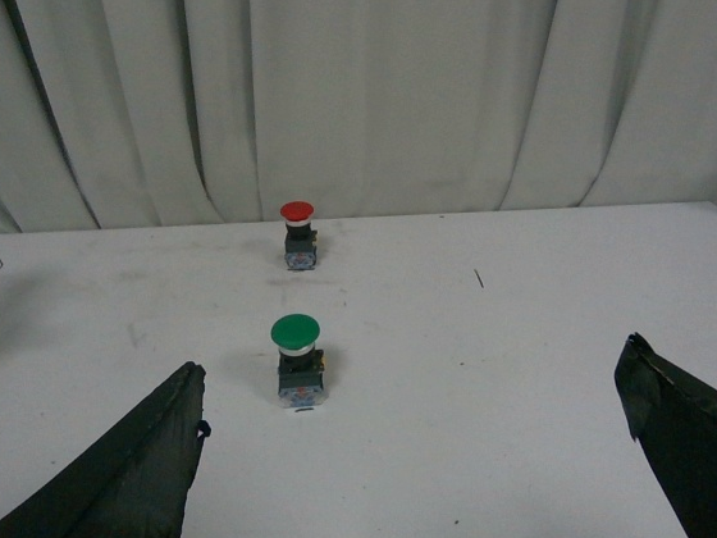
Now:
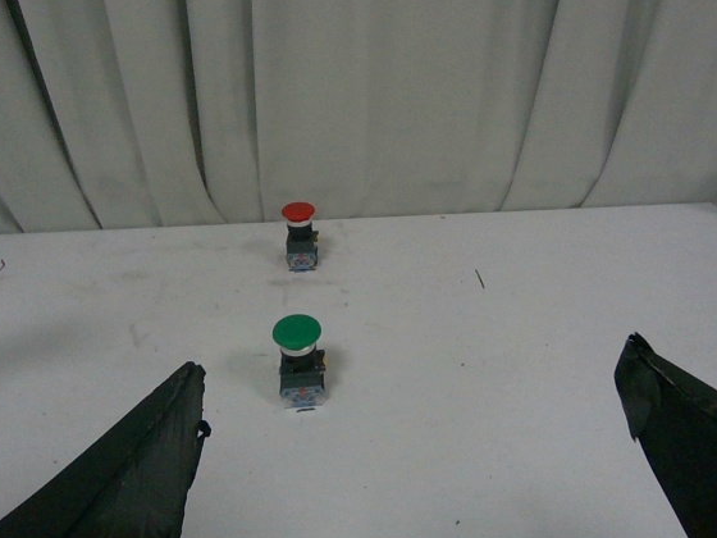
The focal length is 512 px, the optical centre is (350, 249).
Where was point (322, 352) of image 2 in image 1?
[320, 352]
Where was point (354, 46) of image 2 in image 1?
[352, 45]
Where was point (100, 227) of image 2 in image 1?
[98, 227]
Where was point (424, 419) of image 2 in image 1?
[423, 418]
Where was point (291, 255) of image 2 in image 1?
[290, 255]
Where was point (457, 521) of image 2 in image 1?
[456, 521]
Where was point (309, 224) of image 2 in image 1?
[307, 224]
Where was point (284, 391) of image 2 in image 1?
[283, 391]
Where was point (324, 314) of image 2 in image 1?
[323, 313]
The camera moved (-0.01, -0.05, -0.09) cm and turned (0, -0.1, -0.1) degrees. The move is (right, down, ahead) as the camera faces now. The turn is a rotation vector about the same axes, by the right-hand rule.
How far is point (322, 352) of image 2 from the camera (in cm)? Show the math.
Match in image 1: (320, 352)
Lens distortion: small
Corrected for the turn = (320, 352) rotated by (0, 0.1, 0.1) degrees = (321, 352)
Parallax in x = 321 − 322 = -1 px, too small to triangulate
Depth by eye ≈ 43.1 cm
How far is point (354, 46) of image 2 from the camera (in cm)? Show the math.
Match in image 1: (352, 45)
Lens distortion: small
Corrected for the turn = (352, 45) rotated by (0, 0.1, 0.1) degrees = (353, 45)
Parallax in x = 353 − 354 = -1 px, too small to triangulate
Depth by eye ≈ 57.2 cm
